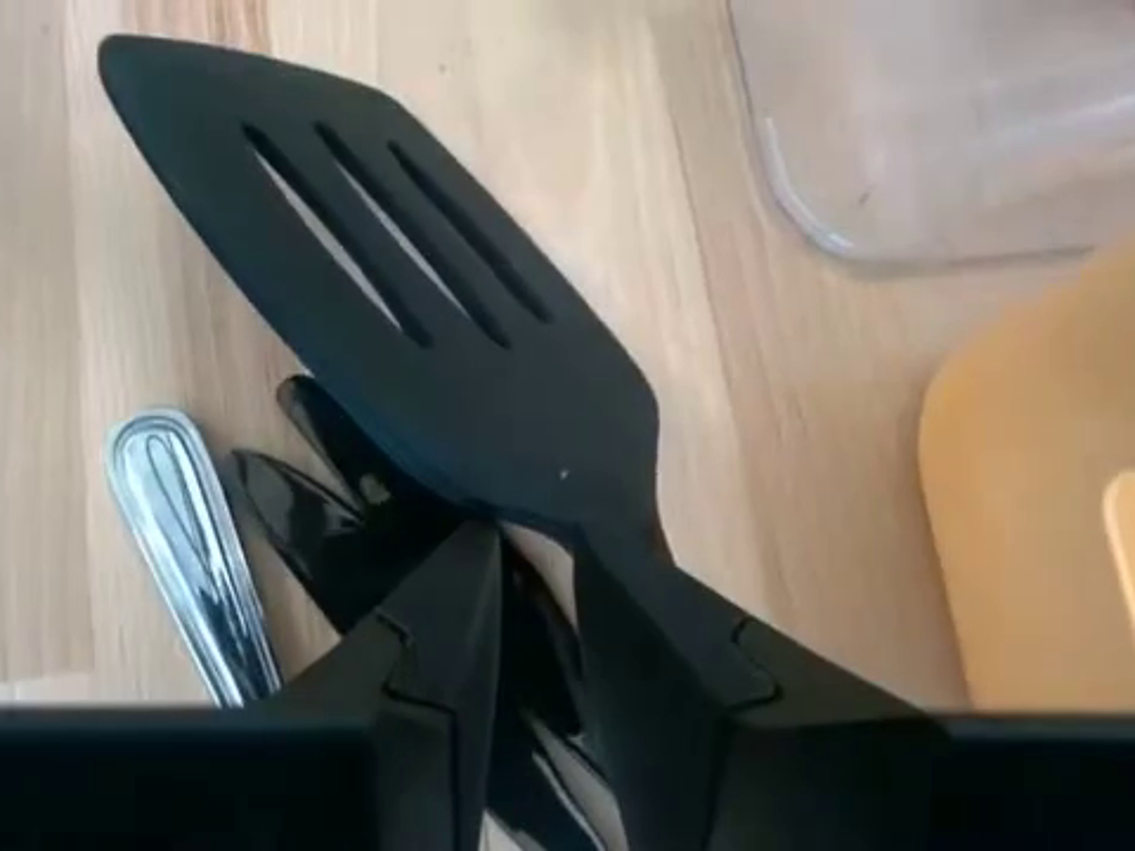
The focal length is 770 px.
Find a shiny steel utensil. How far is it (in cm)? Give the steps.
Pixel: (161, 476)
Edge pixels: (154, 575), (237, 541)
Size in pixels = √((237 - 154)² + (575 - 541)²) = 90 px
Physical size ≈ 1.8 cm
Distance = focal length · physical size / size in pixels = 770 · 1.8 / 90 = 15.4 cm
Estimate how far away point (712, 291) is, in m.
0.180
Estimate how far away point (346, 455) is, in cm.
15.0
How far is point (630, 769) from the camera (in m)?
0.085
